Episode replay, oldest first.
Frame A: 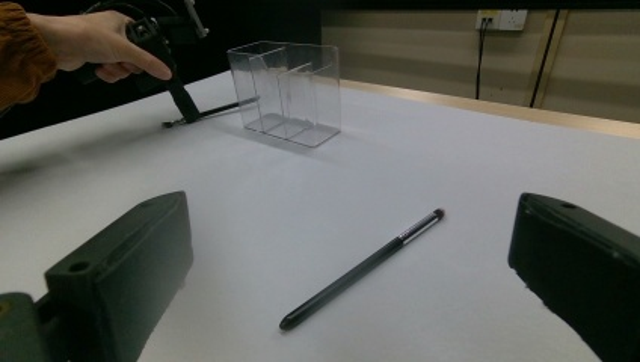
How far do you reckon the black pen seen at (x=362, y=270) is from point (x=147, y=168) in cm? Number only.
28
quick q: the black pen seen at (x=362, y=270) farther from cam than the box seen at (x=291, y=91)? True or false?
False
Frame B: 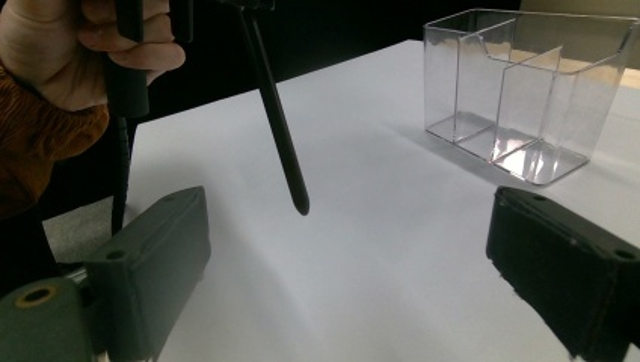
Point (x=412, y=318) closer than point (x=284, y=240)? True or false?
True
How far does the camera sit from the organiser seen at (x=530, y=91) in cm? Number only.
21
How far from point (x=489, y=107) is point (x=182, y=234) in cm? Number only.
24
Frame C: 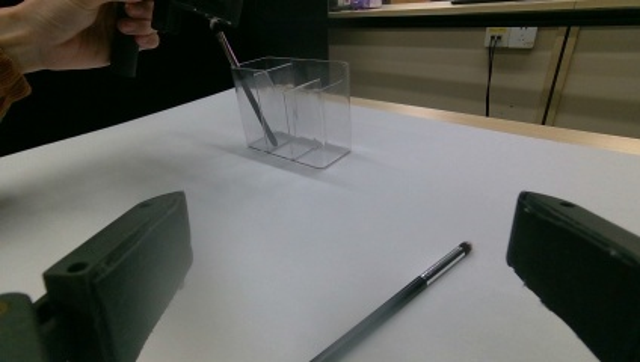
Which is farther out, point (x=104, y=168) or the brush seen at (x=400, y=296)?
point (x=104, y=168)
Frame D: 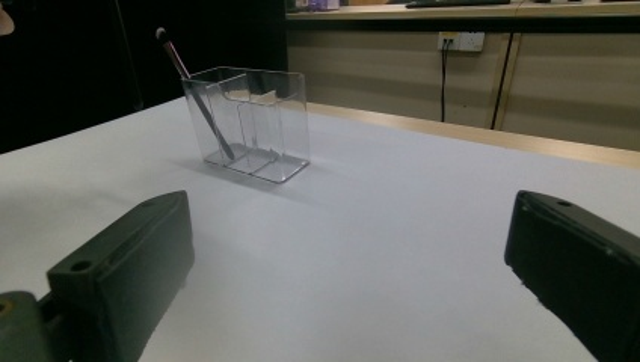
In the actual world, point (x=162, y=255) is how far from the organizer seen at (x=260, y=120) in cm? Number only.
25
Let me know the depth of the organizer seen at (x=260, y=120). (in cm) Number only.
31
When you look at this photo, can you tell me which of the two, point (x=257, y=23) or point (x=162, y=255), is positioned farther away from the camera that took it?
point (x=257, y=23)
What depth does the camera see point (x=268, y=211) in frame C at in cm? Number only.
29
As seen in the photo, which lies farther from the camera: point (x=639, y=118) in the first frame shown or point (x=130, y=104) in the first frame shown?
point (x=639, y=118) in the first frame shown
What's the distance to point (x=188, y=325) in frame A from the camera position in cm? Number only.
20
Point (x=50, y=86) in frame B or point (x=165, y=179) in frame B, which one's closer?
point (x=50, y=86) in frame B
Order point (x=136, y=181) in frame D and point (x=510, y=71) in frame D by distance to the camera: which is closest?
point (x=136, y=181) in frame D
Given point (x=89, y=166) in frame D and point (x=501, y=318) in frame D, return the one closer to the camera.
point (x=501, y=318) in frame D
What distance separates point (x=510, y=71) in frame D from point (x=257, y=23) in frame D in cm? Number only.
101
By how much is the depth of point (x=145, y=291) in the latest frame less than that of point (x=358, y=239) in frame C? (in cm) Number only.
18
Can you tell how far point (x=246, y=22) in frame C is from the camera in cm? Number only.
108
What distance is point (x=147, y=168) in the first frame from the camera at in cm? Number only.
37
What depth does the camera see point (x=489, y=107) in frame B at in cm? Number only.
25
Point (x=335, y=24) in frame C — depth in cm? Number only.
151
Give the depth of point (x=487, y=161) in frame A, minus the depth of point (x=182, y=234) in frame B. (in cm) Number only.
25
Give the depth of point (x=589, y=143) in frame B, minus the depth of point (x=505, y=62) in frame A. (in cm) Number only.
-109
